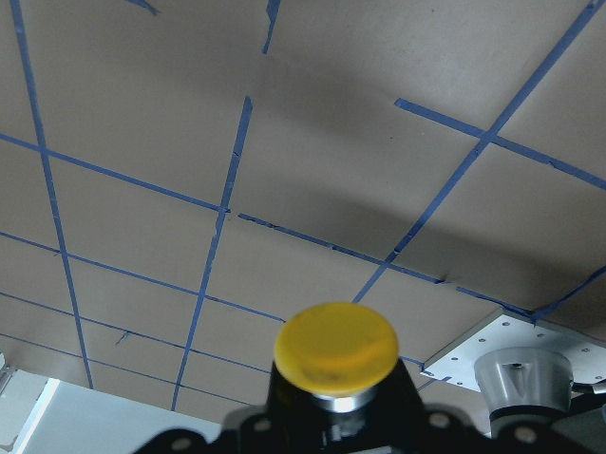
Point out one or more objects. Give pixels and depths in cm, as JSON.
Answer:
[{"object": "yellow cap", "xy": [334, 346], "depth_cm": 14.6}]

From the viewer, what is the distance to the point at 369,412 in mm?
144

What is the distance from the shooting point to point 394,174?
49.8 centimetres

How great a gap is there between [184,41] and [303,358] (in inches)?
14.58

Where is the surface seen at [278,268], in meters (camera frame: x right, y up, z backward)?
(-0.037, -0.063, -0.674)

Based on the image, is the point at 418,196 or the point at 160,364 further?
the point at 160,364

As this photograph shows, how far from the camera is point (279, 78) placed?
0.432 meters

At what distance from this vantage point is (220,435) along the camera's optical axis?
0.116m

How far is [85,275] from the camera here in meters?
0.790

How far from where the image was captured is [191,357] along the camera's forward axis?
0.994m

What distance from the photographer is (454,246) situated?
1.877ft

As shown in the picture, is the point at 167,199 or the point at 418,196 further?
the point at 167,199

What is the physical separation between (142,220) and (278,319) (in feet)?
0.987

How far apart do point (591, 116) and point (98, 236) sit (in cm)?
66.8

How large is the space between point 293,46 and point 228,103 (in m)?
0.098

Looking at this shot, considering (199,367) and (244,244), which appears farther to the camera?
(199,367)

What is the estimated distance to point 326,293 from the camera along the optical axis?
70.2 centimetres

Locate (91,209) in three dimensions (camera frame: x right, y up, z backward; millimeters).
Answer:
(-307, 26, -641)
